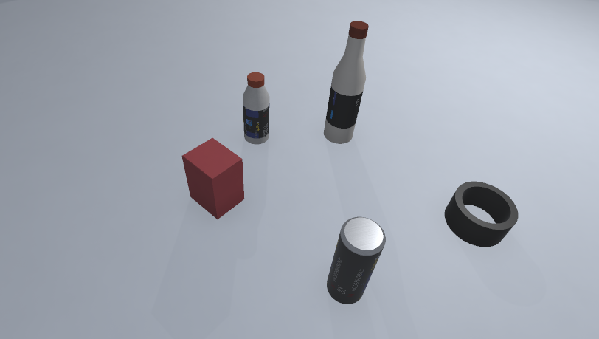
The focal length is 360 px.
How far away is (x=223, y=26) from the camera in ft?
3.44

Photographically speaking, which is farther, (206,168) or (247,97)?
(247,97)

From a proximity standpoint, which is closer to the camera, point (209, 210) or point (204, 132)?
point (209, 210)

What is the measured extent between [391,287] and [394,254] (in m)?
0.06

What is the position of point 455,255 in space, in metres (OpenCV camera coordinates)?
(0.244, 0.134, 0.567)

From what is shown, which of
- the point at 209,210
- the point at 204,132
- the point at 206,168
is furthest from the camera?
the point at 204,132

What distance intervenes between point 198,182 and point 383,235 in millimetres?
286

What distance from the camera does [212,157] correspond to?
1.773ft

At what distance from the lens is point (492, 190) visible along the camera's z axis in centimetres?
60.5

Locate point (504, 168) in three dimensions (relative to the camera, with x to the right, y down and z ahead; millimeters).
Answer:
(407, -3, 717)

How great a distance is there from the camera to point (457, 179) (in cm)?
68.4

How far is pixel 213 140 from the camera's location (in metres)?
0.57

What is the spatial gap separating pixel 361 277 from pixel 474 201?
31.1cm

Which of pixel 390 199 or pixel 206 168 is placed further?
pixel 390 199

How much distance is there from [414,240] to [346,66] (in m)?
0.31

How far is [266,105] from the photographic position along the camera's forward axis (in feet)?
2.15

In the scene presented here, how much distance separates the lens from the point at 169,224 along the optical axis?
567 mm

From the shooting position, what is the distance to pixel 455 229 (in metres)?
0.59

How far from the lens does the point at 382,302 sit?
50.4 centimetres

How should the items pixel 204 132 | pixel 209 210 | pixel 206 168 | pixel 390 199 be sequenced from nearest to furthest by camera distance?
pixel 206 168 < pixel 209 210 < pixel 390 199 < pixel 204 132

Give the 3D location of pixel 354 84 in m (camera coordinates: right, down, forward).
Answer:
(0.096, -0.148, 0.632)

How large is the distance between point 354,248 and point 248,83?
1.180 ft

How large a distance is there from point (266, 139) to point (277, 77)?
0.763 feet
